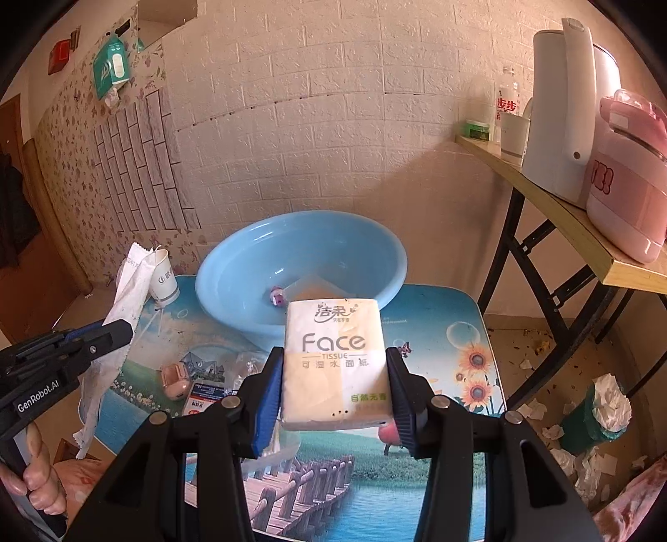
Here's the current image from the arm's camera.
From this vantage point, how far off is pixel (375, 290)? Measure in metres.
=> 0.310 metres.
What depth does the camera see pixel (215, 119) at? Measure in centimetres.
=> 60.5 centimetres.
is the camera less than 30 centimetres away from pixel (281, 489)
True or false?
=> True.
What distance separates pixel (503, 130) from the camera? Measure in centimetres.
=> 28.9 centimetres.
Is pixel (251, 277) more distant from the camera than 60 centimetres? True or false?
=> False.
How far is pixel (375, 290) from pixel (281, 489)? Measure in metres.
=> 0.246 metres.
